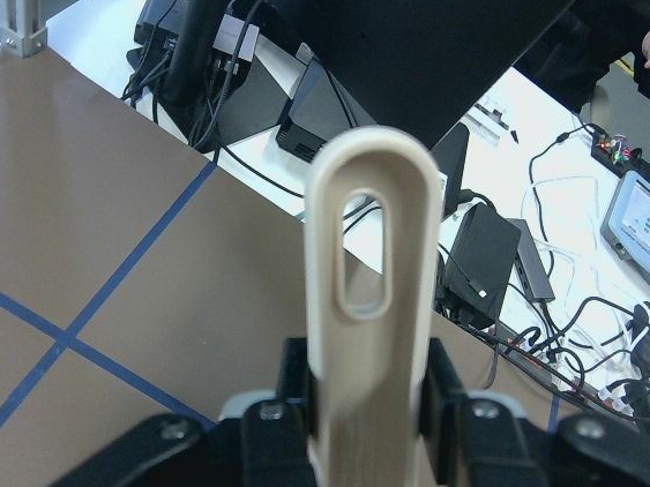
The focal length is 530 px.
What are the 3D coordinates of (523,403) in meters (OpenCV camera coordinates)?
(0.229, 0.185, 0.615)

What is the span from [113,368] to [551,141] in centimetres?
85.2

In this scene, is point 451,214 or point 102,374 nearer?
point 102,374

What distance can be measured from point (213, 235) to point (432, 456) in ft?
1.476

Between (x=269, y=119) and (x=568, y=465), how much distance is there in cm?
65.5

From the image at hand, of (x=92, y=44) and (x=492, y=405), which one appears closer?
(x=492, y=405)

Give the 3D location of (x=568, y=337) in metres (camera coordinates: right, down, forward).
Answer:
(0.332, 0.129, 0.728)

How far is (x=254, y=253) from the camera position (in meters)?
0.565

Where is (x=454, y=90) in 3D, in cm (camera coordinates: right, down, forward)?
(12.1, -14.4, 50.5)

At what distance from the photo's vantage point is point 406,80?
0.542 m

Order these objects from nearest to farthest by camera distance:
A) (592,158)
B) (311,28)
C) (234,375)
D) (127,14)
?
(234,375) → (311,28) → (127,14) → (592,158)

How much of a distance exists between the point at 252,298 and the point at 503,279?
0.359m

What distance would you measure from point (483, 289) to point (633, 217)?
1.350ft

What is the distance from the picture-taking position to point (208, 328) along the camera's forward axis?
499 mm

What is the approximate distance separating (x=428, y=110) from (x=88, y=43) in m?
0.411

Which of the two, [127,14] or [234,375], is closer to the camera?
[234,375]

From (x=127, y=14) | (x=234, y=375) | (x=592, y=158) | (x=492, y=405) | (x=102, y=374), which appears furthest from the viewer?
(x=592, y=158)

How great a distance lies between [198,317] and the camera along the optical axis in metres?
0.500

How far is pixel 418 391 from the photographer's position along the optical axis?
14.4 centimetres

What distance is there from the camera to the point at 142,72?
63.0 centimetres

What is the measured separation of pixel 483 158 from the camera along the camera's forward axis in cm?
86.7

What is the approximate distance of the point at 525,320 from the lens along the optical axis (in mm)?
713

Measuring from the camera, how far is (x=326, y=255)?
13.2cm
